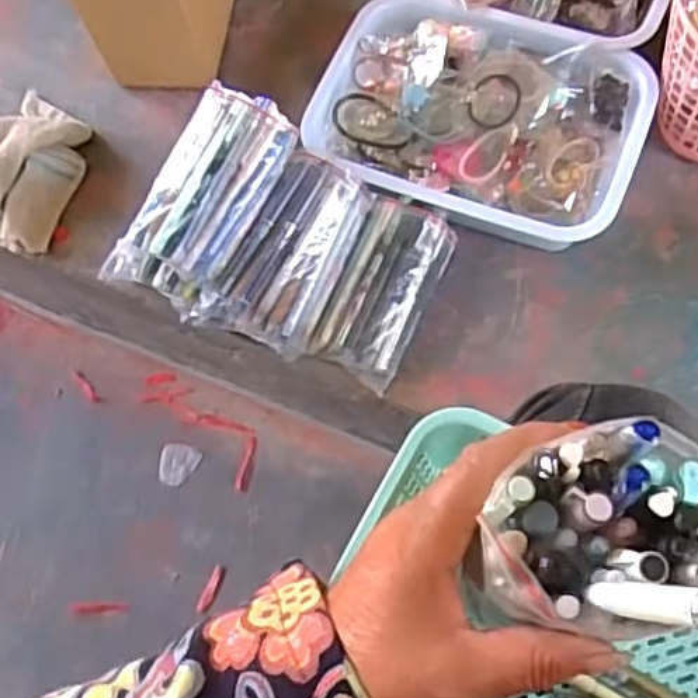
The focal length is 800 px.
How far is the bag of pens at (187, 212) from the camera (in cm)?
65.1
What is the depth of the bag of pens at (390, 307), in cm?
70.4
